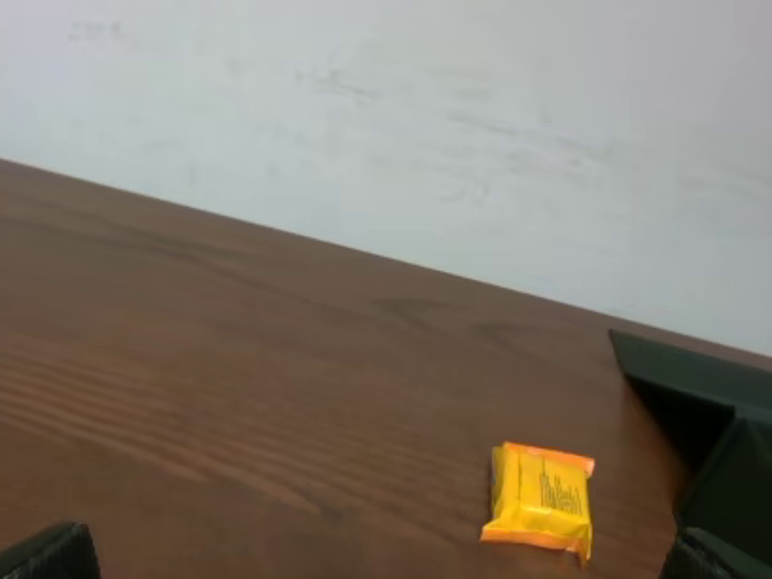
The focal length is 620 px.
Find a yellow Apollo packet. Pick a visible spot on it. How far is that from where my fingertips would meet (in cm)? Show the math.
Where the fingertips would meet: pixel (369, 558), depth ≈ 9.5 cm
Yellow Apollo packet: pixel (542, 492), depth ≈ 33.3 cm
Ahead = object depth - fingertip depth = 33.3 - 9.5 = 23.8 cm
Right of the fingertips ≈ 9.1 cm
Down from the fingertips ≈ 4.9 cm
Distance = √(ahead² + right² + down²) = √(23.8² + 9.1² + 4.9²) = 25.9 cm
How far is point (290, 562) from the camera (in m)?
0.292
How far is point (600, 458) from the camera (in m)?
0.415
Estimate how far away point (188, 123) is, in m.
0.615
